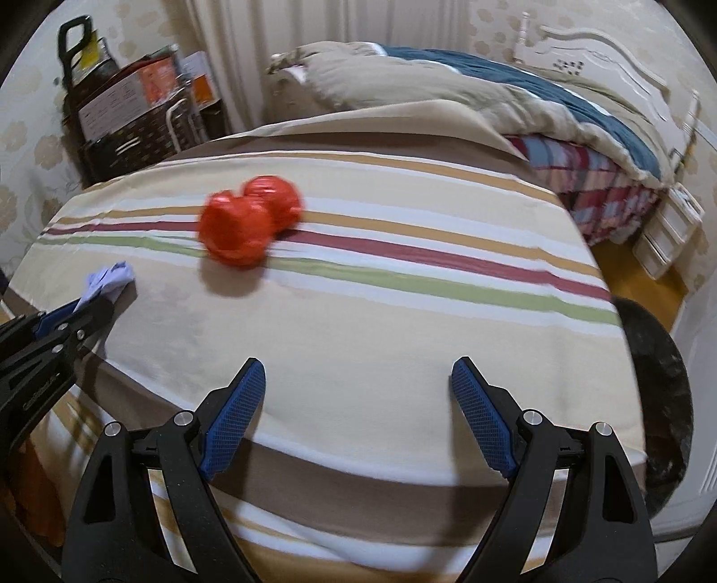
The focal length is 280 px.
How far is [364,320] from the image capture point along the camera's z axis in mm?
133

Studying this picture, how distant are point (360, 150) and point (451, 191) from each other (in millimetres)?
98

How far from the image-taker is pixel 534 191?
0.207 meters

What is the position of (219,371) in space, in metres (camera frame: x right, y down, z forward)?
(-0.067, 0.040, 0.117)

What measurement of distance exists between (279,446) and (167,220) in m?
0.205

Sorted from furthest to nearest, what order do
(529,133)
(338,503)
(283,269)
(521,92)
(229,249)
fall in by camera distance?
(529,133), (521,92), (283,269), (229,249), (338,503)

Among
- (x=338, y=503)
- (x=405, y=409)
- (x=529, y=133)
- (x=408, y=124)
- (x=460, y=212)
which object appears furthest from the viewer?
(x=529, y=133)

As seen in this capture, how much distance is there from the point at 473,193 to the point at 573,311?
0.118 metres

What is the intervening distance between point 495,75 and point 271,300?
668 mm

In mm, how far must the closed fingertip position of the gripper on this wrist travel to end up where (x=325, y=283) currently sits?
48

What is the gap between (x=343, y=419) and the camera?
0.344 ft

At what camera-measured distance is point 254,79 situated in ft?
4.168

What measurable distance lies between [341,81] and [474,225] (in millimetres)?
398

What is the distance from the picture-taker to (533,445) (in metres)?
0.057

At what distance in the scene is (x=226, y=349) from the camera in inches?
4.88

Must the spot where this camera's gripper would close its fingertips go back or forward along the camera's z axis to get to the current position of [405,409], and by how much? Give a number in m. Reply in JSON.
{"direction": "back", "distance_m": 0.023}

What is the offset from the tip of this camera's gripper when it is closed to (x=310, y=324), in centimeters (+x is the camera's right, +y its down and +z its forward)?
(-2.5, -1.9, 0.3)

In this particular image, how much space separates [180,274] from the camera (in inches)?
6.09

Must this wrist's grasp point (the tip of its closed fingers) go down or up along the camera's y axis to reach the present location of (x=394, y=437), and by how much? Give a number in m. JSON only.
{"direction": "down", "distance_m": 0.023}

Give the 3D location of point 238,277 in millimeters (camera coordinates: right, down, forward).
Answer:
(-71, -7, 151)

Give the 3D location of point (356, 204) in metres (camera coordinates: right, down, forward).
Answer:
(-0.003, -0.059, 0.188)

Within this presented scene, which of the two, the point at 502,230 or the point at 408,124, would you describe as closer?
the point at 502,230

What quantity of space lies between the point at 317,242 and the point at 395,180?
0.291 feet

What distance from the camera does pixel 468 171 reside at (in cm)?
21.7

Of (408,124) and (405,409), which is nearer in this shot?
(405,409)

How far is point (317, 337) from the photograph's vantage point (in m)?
0.128

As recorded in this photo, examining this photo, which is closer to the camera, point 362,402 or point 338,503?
point 338,503
